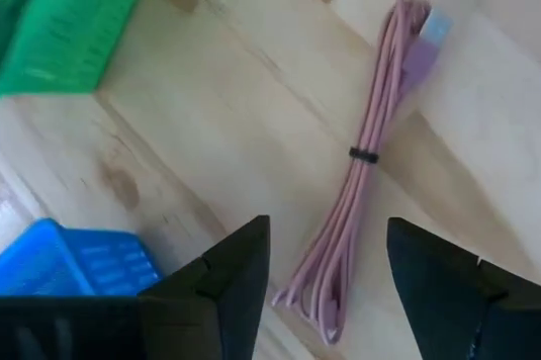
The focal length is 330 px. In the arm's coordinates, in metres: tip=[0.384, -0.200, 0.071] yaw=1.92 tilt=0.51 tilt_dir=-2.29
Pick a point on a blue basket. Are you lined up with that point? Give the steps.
Blue basket: at (36, 273)
Spot straight below the gripper: (351, 229)
Error right in the picture ~ -0.160 m
Error up in the picture ~ -0.022 m
Picture right, in the arm's axes = (cos(yaw), sin(yaw)) = (cos(1.92), sin(1.92)) = (-0.342, 0.940)
Picture up, in the arm's axes = (-sin(yaw), cos(yaw)) = (-0.940, -0.342)
Move = error right * picture right + error up * picture up = -0.160 * (-0.342, 0.940) + (-0.022) * (-0.940, -0.342) = (0.075, -0.143) m
Target = tip + move = (0.384, -0.200) + (0.075, -0.143) = (0.459, -0.343) m
Length of the move = sqrt(0.075**2 + (-0.143)**2) = 0.161 m
Lined up (within 0.02 m)? 0.161 >= 0.02, so no
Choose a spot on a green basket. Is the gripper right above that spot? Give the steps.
Green basket: at (66, 32)
Spot straight below the gripper: (351, 229)
Error right in the picture ~ -0.140 m
Error up in the picture ~ 0.102 m
Picture right, in the arm's axes = (cos(yaw), sin(yaw)) = (cos(1.92), sin(1.92)) = (-0.342, 0.940)
Picture up, in the arm's axes = (-sin(yaw), cos(yaw)) = (-0.940, -0.342)
Move = error right * picture right + error up * picture up = -0.140 * (-0.342, 0.940) + 0.102 * (-0.940, -0.342) = (-0.048, -0.166) m
Target = tip + move = (0.384, -0.200) + (-0.048, -0.166) = (0.336, -0.366) m
Length of the move = sqrt((-0.048)**2 + (-0.166)**2) = 0.173 m
Lined up (within 0.02 m)? 0.173 >= 0.02, so no
